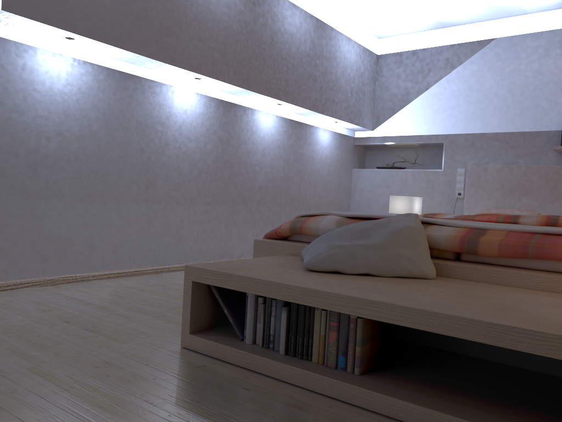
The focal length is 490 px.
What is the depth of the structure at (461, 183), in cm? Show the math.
Endpoints: (461, 168), (459, 197)
Actual size ≈ 29.0 cm
Size in pixels = sqrt((461 - 459)^2 + (197 - 168)^2) = 29 px
Depth = focal length * actual size / size in pixels = 490 * 29.0 / 29 = 490.0 cm
